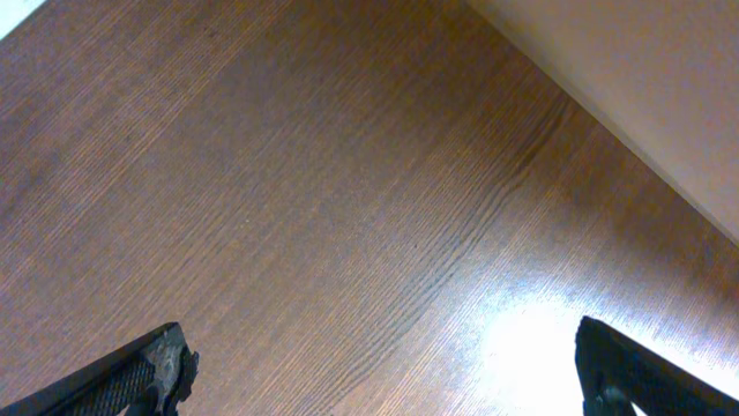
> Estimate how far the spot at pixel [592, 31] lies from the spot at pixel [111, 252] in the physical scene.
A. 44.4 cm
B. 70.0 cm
A
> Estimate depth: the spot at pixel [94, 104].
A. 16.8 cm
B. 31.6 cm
B
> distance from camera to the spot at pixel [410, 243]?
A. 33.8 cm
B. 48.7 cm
A
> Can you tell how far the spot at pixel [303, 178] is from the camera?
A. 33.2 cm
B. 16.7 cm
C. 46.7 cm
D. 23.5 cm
A
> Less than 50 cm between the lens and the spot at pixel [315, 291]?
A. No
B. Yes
B
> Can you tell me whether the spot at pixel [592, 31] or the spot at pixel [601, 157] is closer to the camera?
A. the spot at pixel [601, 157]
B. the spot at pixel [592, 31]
B
